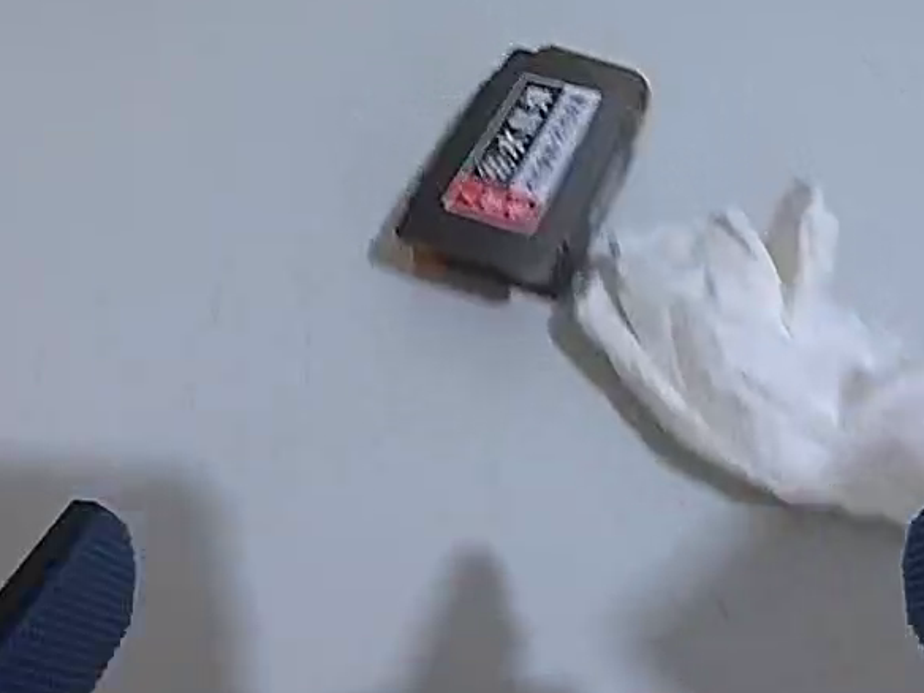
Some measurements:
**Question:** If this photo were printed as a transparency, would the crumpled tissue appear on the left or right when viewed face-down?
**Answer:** left

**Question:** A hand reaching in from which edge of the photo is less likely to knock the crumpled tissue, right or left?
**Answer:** left

